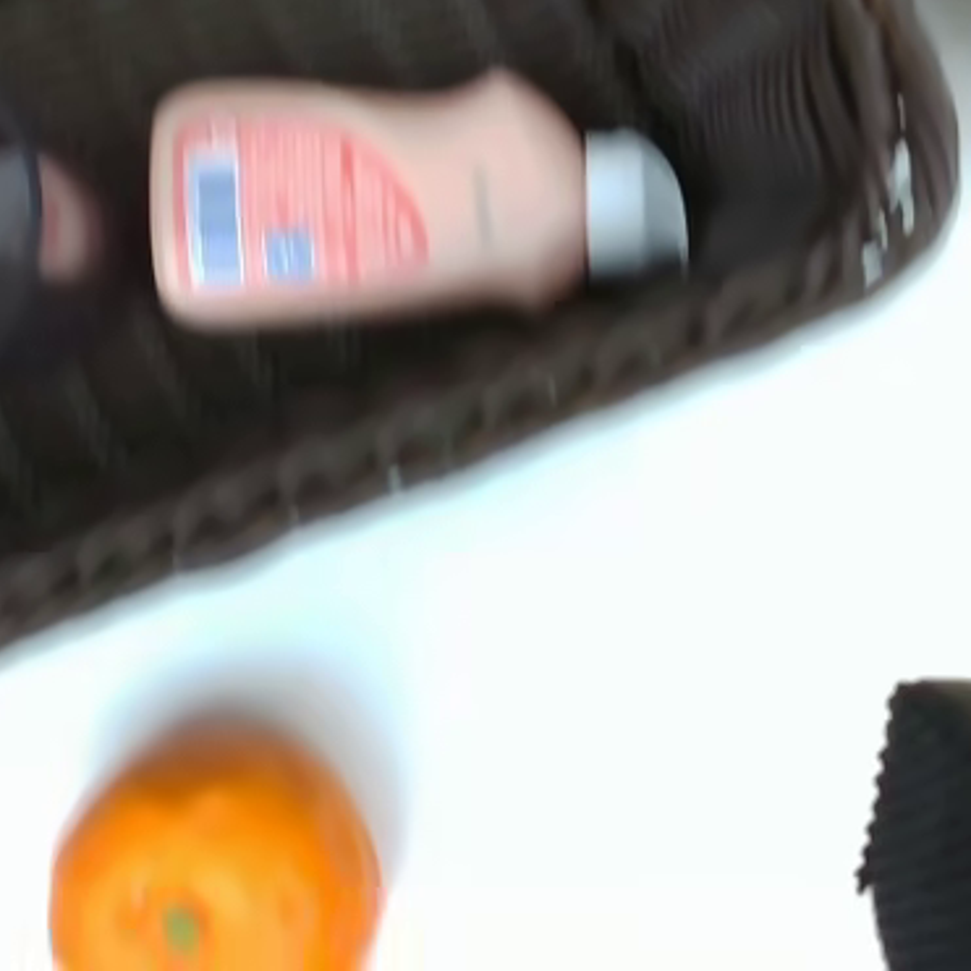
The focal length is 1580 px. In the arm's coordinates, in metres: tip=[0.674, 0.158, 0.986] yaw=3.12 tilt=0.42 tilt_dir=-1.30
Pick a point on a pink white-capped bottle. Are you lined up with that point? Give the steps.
Pink white-capped bottle: at (396, 197)
Going straight down, the gripper lands at: (463, 480)
Error right in the image ~ -0.012 m
Error up in the image ~ 0.064 m
Image right, in the arm's axes = (cos(yaw), sin(yaw)) = (cos(3.12), sin(3.12)) = (-1.000, 0.022)
Image up, in the arm's axes = (-sin(yaw), cos(yaw)) = (-0.022, -1.000)
Move = error right * image right + error up * image up = -0.012 * (-1.000, 0.022) + 0.064 * (-0.022, -1.000) = (0.011, -0.064) m
Target = tip + move = (0.674, 0.158) + (0.011, -0.064) = (0.685, 0.094) m
Length of the move = sqrt(0.011**2 + (-0.064)**2) = 0.065 m
Lined up (within 0.02 m)? 0.065 >= 0.02, so no
